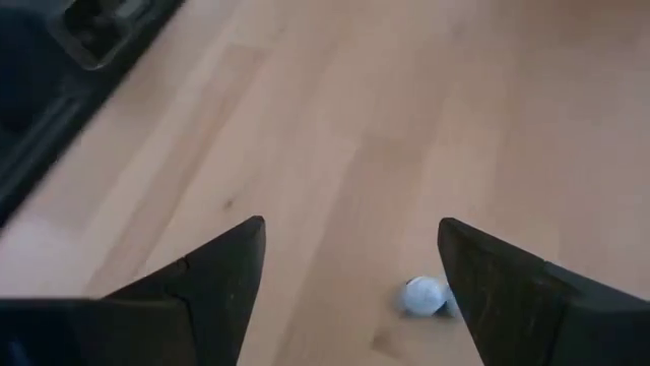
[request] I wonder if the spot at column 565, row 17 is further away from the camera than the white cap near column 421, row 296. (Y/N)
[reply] Y
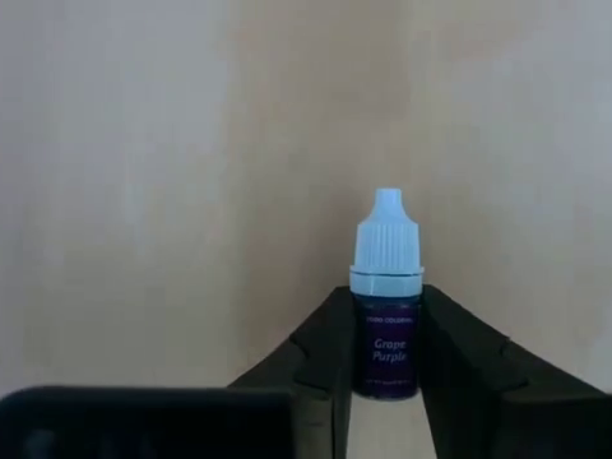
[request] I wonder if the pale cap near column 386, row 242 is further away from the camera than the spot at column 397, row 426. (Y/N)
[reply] N
